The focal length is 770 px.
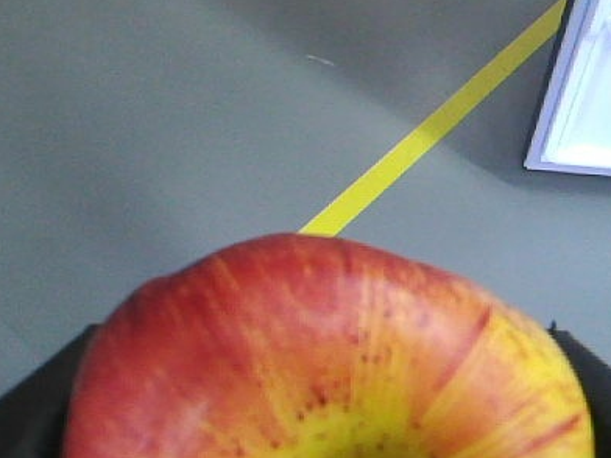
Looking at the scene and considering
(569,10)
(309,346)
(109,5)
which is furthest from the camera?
(109,5)

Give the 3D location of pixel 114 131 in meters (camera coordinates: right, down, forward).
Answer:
(-0.384, -0.197, 1.564)

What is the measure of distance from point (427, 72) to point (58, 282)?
33.81 inches

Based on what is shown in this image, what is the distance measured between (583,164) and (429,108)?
35.5cm

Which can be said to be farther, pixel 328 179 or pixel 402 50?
pixel 402 50

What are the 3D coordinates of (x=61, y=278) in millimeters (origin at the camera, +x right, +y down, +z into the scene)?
(-419, 83, 1356)

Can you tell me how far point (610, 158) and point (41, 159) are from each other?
1066mm

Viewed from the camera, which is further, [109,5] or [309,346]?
[109,5]

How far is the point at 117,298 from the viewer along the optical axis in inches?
52.29

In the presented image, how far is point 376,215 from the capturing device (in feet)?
4.627

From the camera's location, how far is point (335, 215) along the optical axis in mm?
1413

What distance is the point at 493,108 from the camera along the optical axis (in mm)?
1567

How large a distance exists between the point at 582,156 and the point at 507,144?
0.191 m

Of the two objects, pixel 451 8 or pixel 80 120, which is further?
pixel 451 8

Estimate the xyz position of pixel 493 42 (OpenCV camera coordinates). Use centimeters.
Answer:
(41.9, -41.6, 169.2)

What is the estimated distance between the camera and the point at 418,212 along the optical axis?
1.412 metres

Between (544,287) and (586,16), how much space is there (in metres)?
0.458

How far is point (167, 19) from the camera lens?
177.8 cm

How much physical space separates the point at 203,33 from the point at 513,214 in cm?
81.6

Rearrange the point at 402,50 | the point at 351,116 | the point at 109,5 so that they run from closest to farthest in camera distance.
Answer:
the point at 351,116, the point at 402,50, the point at 109,5

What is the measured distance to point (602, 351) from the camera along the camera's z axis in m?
1.240

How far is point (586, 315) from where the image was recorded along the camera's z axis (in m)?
1.273

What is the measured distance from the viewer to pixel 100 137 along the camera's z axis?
1554mm
